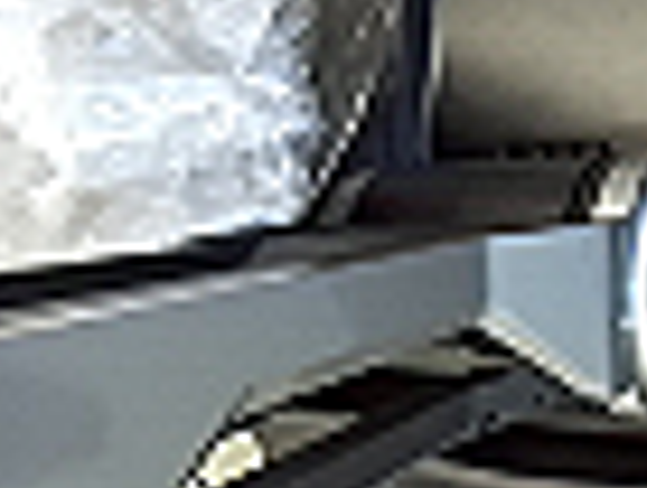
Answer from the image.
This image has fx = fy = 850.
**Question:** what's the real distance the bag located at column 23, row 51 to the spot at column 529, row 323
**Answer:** 18.9 cm

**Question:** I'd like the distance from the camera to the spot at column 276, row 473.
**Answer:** 23.3 cm

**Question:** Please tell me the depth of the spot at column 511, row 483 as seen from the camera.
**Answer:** 43.3 cm

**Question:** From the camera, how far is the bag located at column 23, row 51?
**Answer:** 29.2 cm

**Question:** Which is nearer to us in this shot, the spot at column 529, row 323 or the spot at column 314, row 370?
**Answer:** The spot at column 314, row 370

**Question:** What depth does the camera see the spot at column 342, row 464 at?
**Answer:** 24.6 cm

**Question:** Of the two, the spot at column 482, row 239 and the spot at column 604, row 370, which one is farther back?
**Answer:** The spot at column 604, row 370

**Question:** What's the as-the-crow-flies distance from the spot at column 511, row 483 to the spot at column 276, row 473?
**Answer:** 23.7 cm

